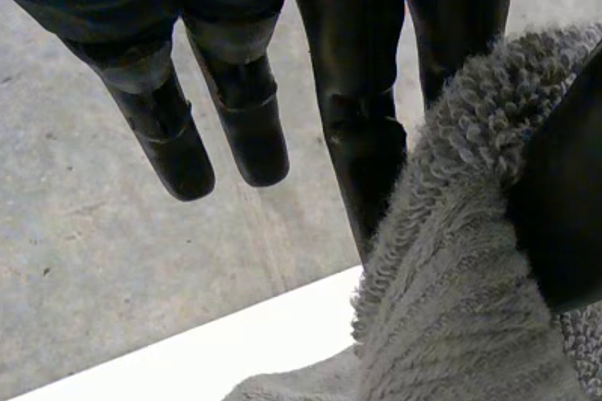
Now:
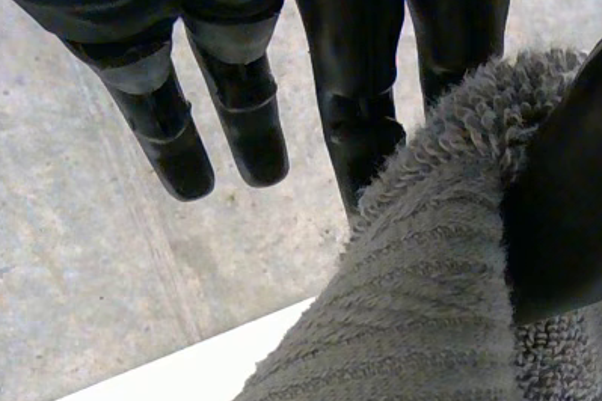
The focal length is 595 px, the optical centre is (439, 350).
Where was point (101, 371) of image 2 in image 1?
[187, 319]
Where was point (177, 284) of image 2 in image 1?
[263, 230]
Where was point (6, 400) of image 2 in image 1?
[94, 345]
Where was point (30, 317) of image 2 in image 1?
[119, 258]
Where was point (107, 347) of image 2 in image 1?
[193, 294]
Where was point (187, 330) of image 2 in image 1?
[273, 280]
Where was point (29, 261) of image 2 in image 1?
[118, 199]
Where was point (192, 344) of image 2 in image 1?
[277, 294]
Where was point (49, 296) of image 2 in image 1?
[136, 237]
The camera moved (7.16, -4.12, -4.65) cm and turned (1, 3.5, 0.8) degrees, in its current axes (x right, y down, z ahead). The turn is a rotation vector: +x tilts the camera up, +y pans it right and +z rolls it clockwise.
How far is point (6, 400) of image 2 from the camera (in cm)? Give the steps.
Same point in image 1: (94, 345)
Lens distortion: small
Corrected for the turn = (94, 345) rotated by (-1, -3.5, -0.8) degrees = (44, 361)
Parallax in y = 361 − 400 = -39 px
Pixels from centre = 361 − 350 = 11 px
Depth = (focal length × move down − pixels from centre × move ahead) / parallax = (595 × (-4.12) − 11 × (-4.65)) / (-39) = (-2451.4 − (-51.15)) / (-39) = -2400.25 / (-39) = 61.5 cm
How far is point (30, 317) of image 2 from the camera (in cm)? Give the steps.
Same point in image 1: (119, 258)
Lens distortion: small
Corrected for the turn = (119, 258) rotated by (-1, -3.5, -0.8) degrees = (70, 270)
Parallax in y = 270 − 317 = -47 px
Pixels from centre = 270 − 350 = -80 px
Depth = (focal length × move down − pixels from centre × move ahead) / parallax = (595 × (-4.12) − (-80) × (-4.65)) / (-47) = (-2451.4 − 372) / (-47) = -2823.4 / (-47) = 60.1 cm
